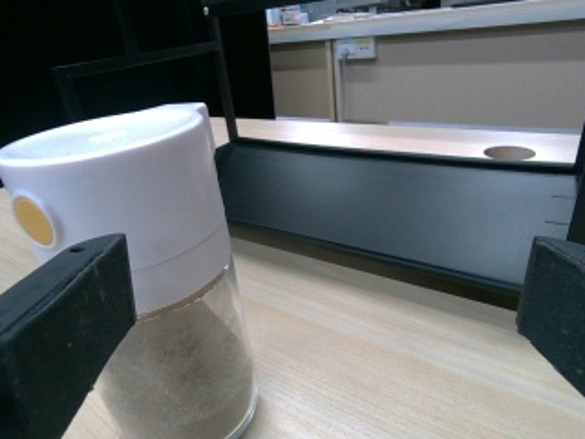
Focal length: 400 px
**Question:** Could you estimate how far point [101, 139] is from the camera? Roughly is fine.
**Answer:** 9 centimeters.

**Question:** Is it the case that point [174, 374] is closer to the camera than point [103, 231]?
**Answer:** No.

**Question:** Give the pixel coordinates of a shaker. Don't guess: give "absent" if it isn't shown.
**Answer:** [143, 266]

